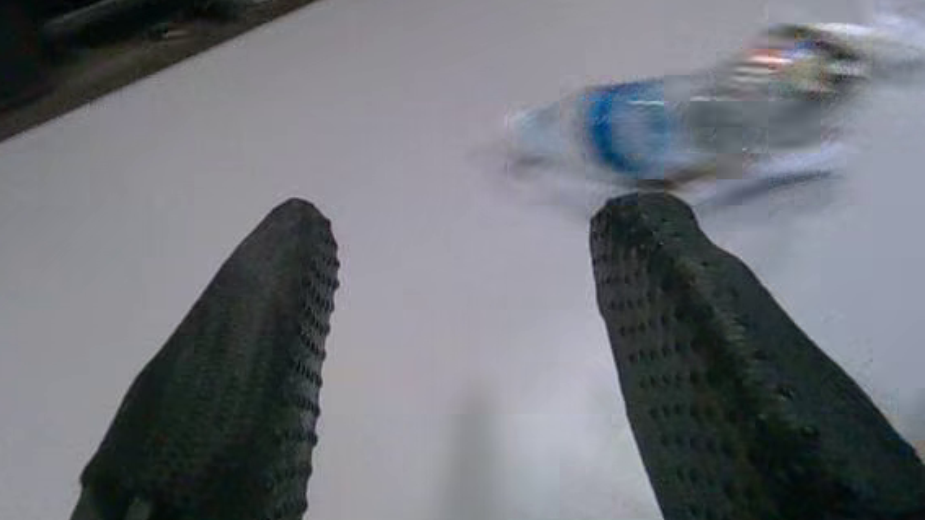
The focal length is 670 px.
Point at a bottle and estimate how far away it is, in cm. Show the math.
Position in the image: (774, 101)
Opposite edges: (683, 78), (714, 174)
Span in pixels = √((714 - 683)² + (174 - 78)²) = 101 px
Real span ≈ 5.5 cm
Distance = focal length · real span / span in pixels = 670 · 5.5 / 101 = 36.5 cm
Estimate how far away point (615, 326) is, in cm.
9.5
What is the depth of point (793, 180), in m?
0.349
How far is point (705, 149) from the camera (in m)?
0.356
